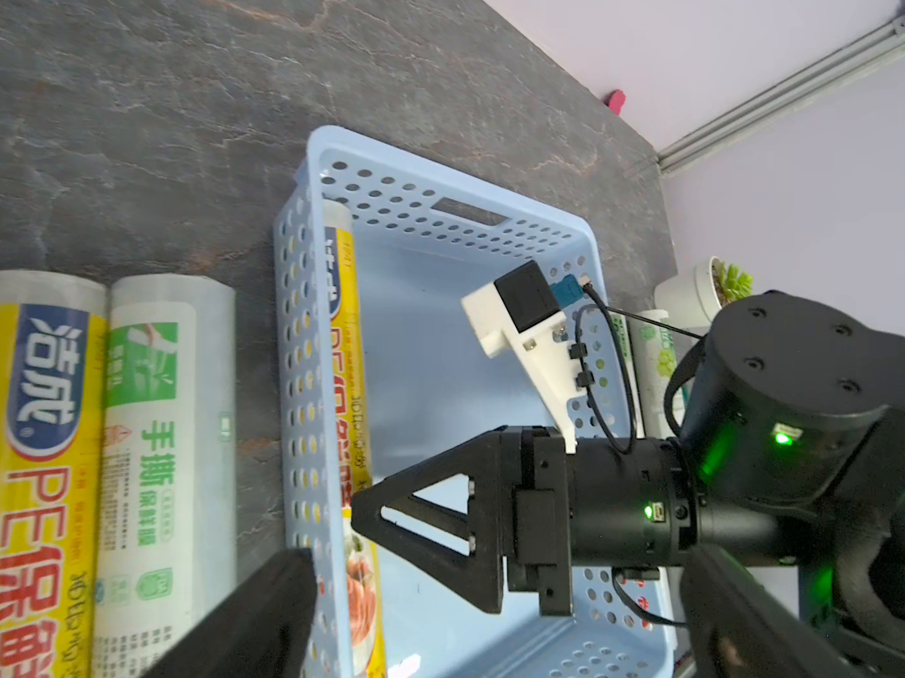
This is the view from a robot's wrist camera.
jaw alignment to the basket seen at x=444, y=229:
3.3 cm left, then 0.0 cm up
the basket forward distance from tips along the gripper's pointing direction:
25.9 cm
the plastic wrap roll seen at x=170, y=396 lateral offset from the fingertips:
13.2 cm left
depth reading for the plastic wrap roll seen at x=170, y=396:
17.9 cm
